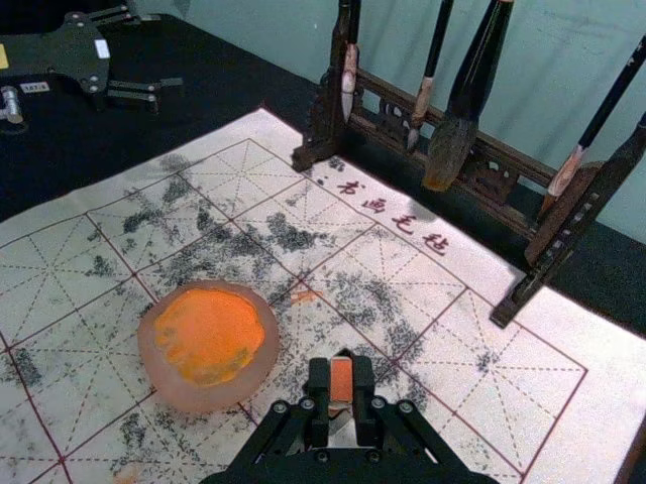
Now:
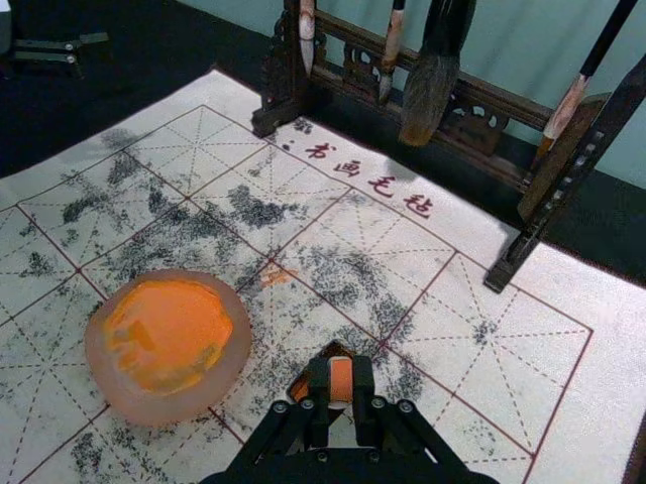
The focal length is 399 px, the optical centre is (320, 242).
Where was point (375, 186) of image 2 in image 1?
[398, 223]
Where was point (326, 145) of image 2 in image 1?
[356, 183]
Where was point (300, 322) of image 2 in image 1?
[322, 337]
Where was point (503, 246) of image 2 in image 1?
[509, 286]
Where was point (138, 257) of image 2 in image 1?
[186, 268]
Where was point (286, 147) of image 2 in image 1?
[320, 182]
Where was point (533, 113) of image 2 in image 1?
[540, 172]
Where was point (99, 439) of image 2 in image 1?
[144, 419]
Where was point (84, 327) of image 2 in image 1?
[136, 323]
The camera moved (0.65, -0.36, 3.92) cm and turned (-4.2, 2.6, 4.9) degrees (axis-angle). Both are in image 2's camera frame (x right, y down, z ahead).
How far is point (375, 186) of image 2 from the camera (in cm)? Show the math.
Same point in image 1: (398, 223)
Lens distortion: small
Without the rotation = (398, 223) rotated by (4.2, -2.6, -4.9) degrees = (377, 188)
Parallax in x = 377 - 375 = 2 px, too small to triangulate
Estimated depth ≈ 33.8 cm
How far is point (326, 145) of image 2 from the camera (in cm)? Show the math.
Same point in image 1: (356, 183)
Lens distortion: small
Without the rotation = (356, 183) rotated by (4.2, -2.6, -4.9) degrees = (332, 151)
Parallax in x = 332 - 326 = 6 px, too small to triangulate
Estimated depth ≈ 37.5 cm
